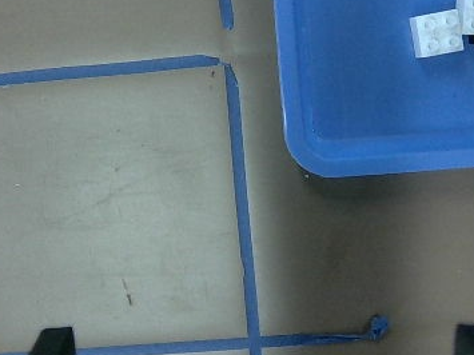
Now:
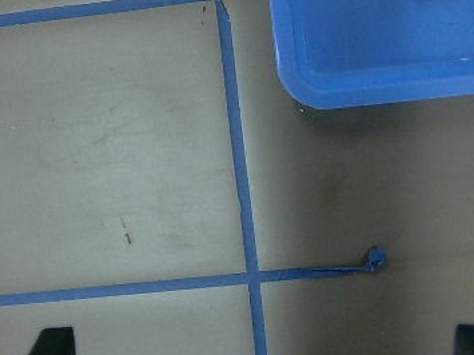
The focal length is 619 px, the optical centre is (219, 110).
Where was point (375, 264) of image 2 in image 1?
[378, 333]
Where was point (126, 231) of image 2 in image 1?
[127, 292]
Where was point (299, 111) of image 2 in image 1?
[304, 177]
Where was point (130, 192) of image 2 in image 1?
[132, 253]
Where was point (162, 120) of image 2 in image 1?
[167, 182]
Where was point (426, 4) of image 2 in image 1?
[432, 76]
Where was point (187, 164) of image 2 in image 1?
[191, 227]
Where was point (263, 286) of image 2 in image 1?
[264, 351]
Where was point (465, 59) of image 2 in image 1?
[469, 131]
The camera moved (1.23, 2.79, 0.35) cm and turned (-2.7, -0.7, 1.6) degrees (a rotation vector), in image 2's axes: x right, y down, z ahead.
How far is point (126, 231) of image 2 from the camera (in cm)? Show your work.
In image 1: (127, 292)
Lens distortion: small
Without the rotation = (127, 292) rotated by (2.7, 0.7, -1.6) degrees = (140, 263)
Parallax in y = 263 - 231 = 32 px
Pixels from centre = 263 - 110 = 153 px
Depth = (focal length * move down - pixels from centre * move ahead) / parallax = (619 * 2.79 - 153 * 0.35) / 32 = (1727.01 - 53.55) / 32 = 1673.46 / 32 = 52.3 cm
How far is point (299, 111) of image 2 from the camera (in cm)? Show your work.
In image 1: (304, 177)
Lens distortion: small
Without the rotation = (304, 177) rotated by (2.7, 0.7, -1.6) degrees = (313, 145)
Parallax in y = 145 - 111 = 34 px
Pixels from centre = 145 - 110 = 35 px
Depth = (focal length * move down - pixels from centre * move ahead) / parallax = (619 * 2.79 - 35 * 0.35) / 34 = (1727.01 - 12.25) / 34 = 1714.76 / 34 = 50.4 cm
